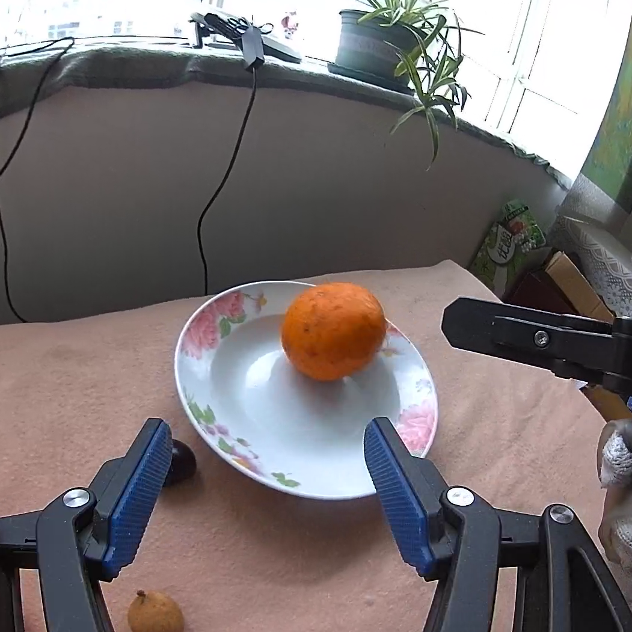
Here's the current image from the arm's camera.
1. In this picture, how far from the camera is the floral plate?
Somewhere near 233 mm.
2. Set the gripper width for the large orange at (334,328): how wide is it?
Just about 68 mm.
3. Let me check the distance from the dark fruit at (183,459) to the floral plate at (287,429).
Estimated: 73 mm.
